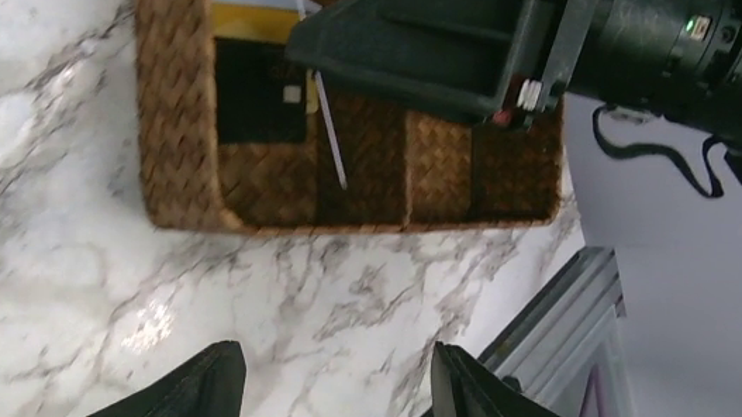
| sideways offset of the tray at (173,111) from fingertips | 0.07m left. |
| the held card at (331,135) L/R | Left. |
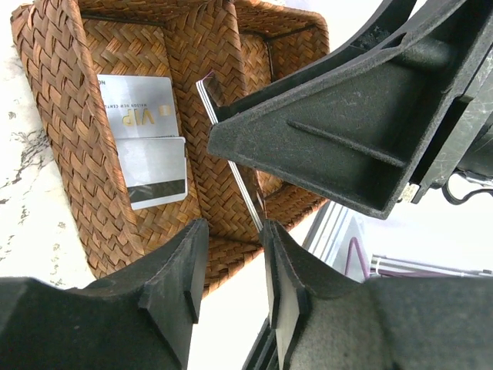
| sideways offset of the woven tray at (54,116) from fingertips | 0.10m left. |
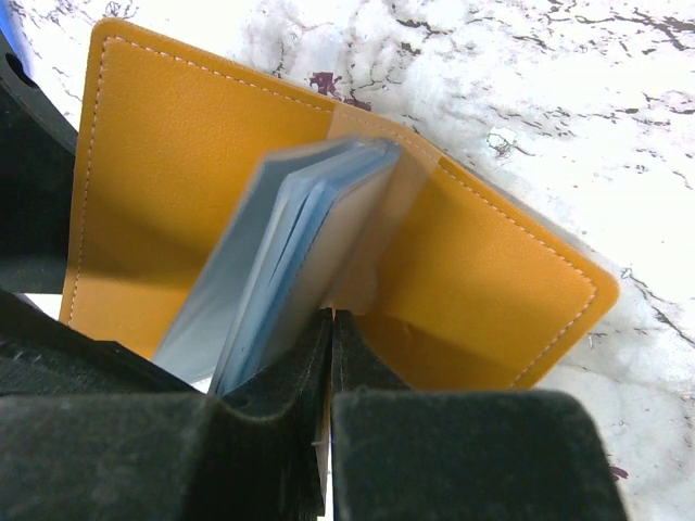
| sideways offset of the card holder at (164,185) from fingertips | 0.04m left. |
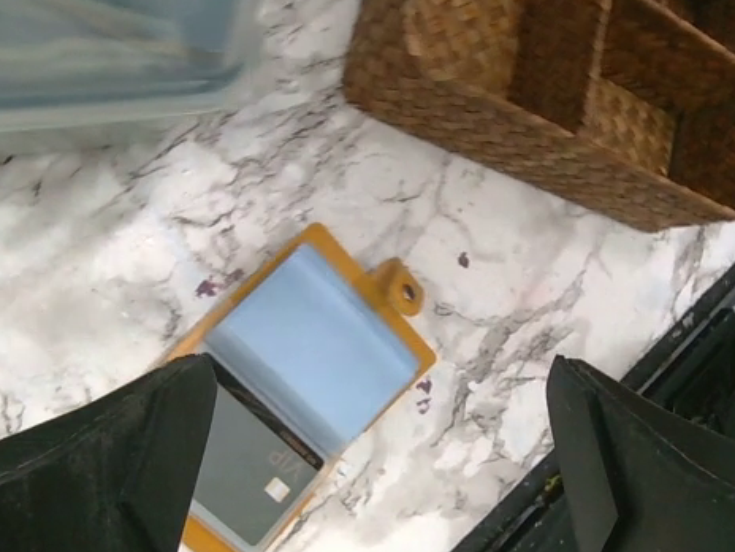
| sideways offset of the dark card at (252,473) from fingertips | 0.07m left. |
